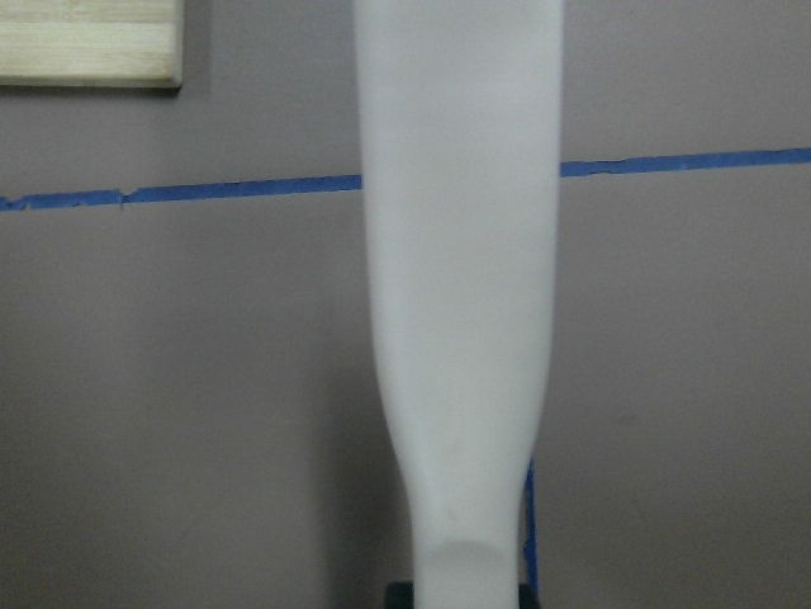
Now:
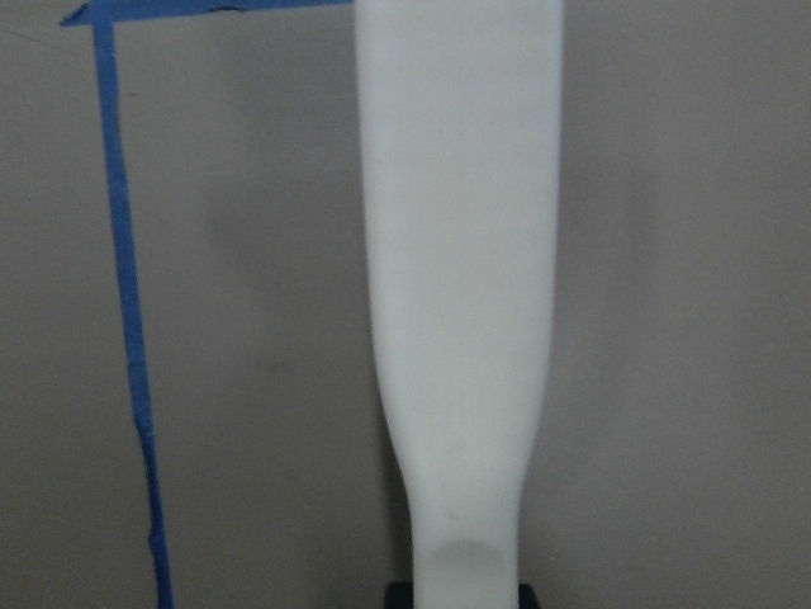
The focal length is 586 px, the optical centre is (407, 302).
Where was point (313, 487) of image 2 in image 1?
[633, 509]
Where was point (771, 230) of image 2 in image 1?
out of view
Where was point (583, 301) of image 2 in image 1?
out of view
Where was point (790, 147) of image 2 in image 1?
out of view
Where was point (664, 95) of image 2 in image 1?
out of view
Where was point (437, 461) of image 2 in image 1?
moved
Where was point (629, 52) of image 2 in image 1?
out of view
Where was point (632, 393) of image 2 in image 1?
out of view
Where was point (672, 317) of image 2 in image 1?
out of view
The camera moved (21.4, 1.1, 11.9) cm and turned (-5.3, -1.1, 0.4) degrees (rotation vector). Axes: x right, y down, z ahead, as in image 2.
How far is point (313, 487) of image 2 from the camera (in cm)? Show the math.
Same point in image 1: (633, 509)
Lens distortion: small
With the camera's turn undone = (633, 509) rotated by (5.3, 1.1, -0.4) degrees = (641, 450)
Disparity in x = 641 - 313 = 328 px
Pixels from centre = 641 - 407 = 234 px
Depth = (focal length * move right - pixels from centre * move ahead) / disparity = (586 * 21.4 - 234 * 11.9) / 328 = (12540.4 - 2784.6) / 328 = 9755.8 / 328 = 29.7 cm
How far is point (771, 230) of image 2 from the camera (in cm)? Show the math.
Same point in image 1: out of view, so can't triangulate
Depth ≈ 27.4 cm
